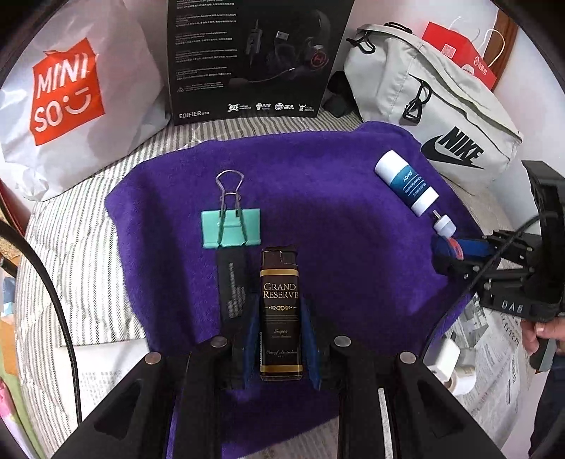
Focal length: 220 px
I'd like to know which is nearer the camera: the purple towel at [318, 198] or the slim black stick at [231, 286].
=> the slim black stick
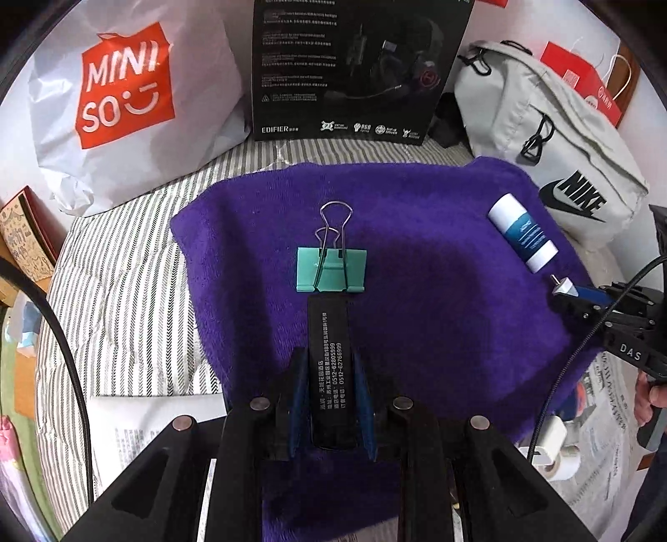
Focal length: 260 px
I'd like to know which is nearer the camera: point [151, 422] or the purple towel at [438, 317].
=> point [151, 422]
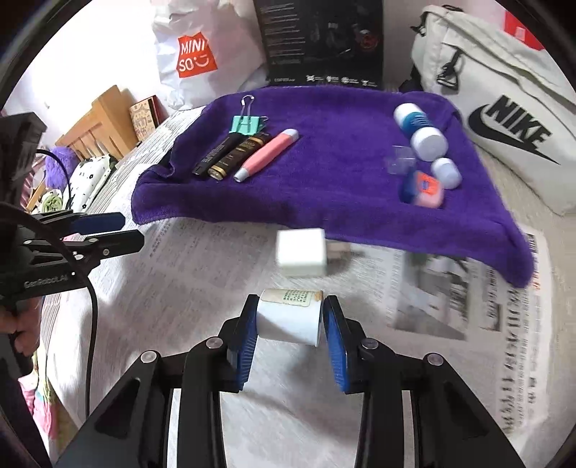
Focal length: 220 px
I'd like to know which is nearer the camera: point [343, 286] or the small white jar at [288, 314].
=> the small white jar at [288, 314]
